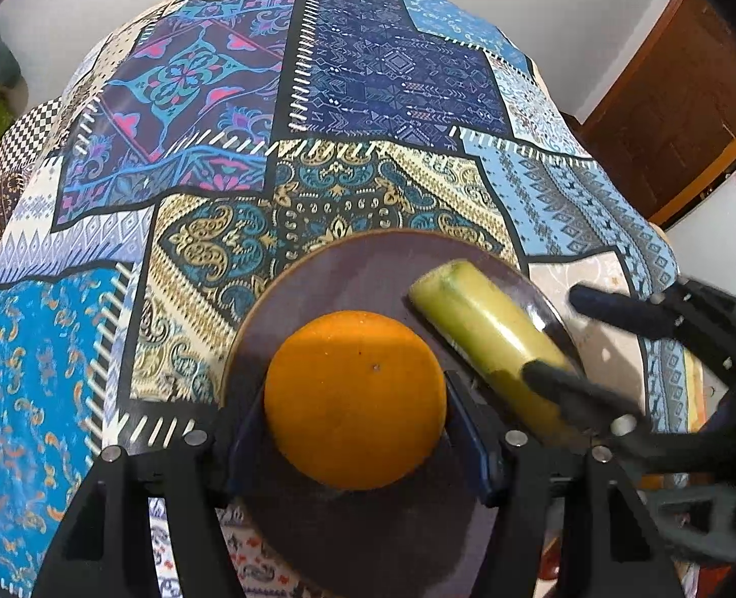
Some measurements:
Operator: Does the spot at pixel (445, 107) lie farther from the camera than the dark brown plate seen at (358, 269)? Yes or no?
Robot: Yes
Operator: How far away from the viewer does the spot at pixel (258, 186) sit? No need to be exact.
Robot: 18 centimetres
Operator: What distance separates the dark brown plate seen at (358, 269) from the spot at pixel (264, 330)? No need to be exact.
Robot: 6 centimetres
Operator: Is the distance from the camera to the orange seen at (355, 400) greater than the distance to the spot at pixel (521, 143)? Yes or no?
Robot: No
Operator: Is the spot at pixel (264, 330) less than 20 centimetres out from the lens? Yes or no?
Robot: Yes
